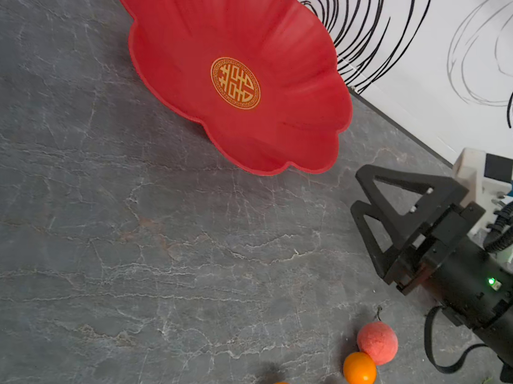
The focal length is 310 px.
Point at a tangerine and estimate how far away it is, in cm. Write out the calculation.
Position in the image: (359, 368)
Endpoints: (347, 381), (372, 359)
Size in pixels = sqrt((372 - 347)**2 + (381 - 359)**2) = 33 px
Real size ~ 3.3 cm
Distance = focal length * real size / size in pixels = 310 * 3.3 / 33 = 31.0 cm
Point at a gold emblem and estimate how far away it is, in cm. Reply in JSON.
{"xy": [237, 85], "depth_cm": 34.5}
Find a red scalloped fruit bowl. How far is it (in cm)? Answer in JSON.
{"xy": [234, 55], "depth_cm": 35.6}
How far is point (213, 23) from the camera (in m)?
0.342
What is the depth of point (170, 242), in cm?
25.9
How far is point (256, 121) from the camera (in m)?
0.347
